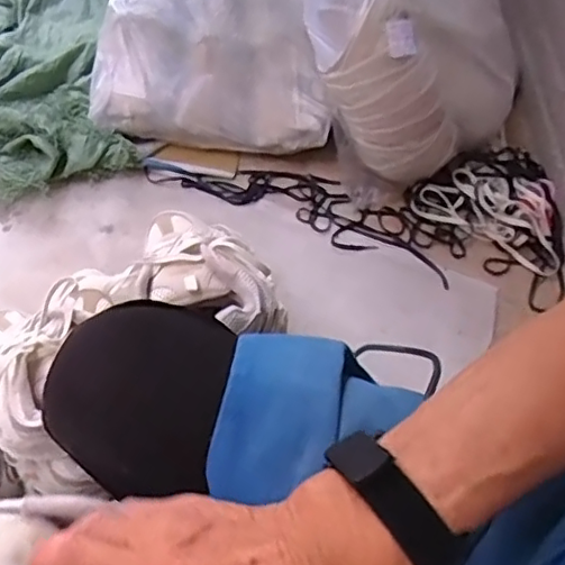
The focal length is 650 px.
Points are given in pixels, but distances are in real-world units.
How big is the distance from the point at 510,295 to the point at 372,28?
0.454 m

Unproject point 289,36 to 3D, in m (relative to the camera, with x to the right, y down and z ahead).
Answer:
(0.012, -0.422, 1.080)

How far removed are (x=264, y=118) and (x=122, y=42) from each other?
0.892 feet

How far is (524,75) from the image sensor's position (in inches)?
51.60

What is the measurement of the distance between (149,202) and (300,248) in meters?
0.256

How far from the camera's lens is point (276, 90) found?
108.8 cm

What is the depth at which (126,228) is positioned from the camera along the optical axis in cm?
100.7

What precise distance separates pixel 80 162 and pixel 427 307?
1.938 feet

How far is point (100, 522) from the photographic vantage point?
30.1 cm

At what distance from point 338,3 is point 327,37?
55mm

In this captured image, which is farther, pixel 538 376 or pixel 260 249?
pixel 260 249

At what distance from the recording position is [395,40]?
37.66 inches

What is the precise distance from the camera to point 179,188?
1.069 metres

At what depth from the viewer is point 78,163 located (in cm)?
102.1

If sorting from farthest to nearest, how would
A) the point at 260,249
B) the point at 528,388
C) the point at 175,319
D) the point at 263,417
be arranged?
1. the point at 260,249
2. the point at 175,319
3. the point at 263,417
4. the point at 528,388

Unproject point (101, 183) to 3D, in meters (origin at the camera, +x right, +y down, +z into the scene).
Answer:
(-0.299, -0.163, 1.037)

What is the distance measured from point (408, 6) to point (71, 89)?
0.603m

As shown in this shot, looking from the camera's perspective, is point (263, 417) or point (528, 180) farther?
point (528, 180)

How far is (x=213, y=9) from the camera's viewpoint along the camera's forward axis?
3.379ft

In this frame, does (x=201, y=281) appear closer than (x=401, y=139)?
Yes

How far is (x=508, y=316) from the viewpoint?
3.289 ft

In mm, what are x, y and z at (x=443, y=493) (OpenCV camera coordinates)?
(65, 85, 281)

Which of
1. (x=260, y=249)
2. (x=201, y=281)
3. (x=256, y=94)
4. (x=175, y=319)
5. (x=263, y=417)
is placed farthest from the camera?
(x=256, y=94)
